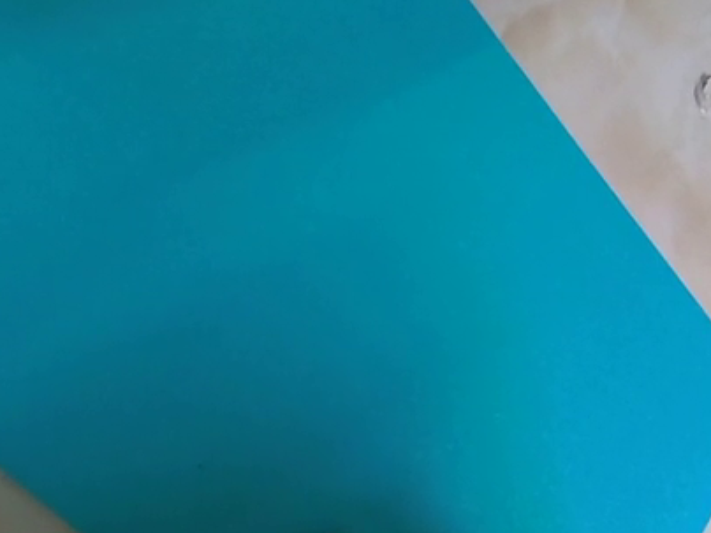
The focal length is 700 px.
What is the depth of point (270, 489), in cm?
9.1
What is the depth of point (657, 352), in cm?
12.8
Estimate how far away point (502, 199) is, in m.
0.113
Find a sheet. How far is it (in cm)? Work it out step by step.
Position in the image: (275, 250)
Endpoints: (53, 508), (474, 9)
Size in pixels = √((474 − 53)² + (508 − 9)²) = 653 px
Real size ≈ 9.5 cm
Depth = focal length × real size ÷ size in pixels = 700 × 9.5 ÷ 653 = 10.2 cm
